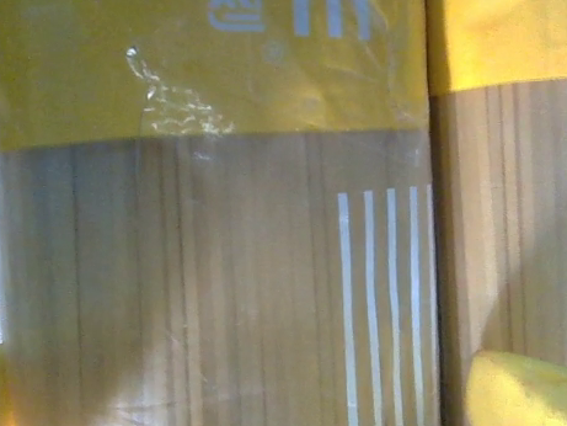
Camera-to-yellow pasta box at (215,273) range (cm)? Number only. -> 7.6
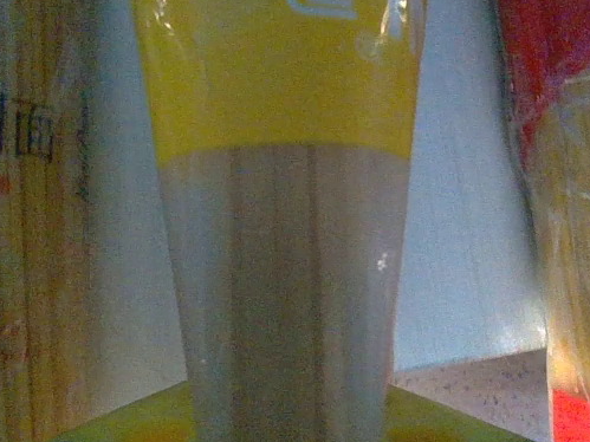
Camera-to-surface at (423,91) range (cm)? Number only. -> 16.3
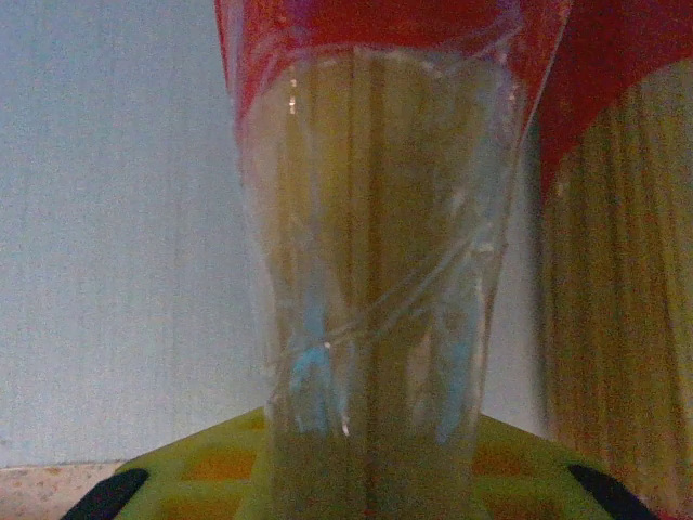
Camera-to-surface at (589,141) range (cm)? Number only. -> 11.5
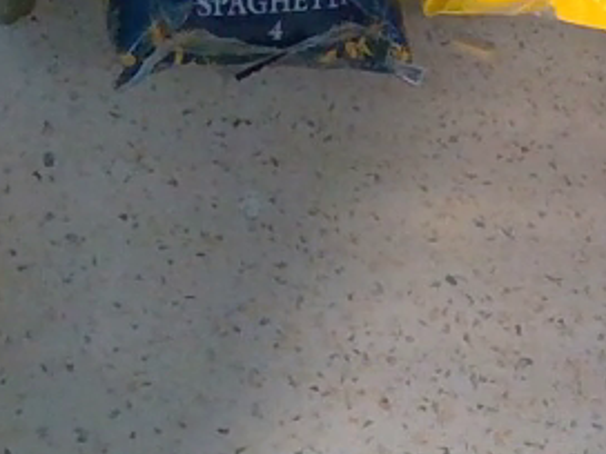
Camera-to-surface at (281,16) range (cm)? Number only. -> 22.4
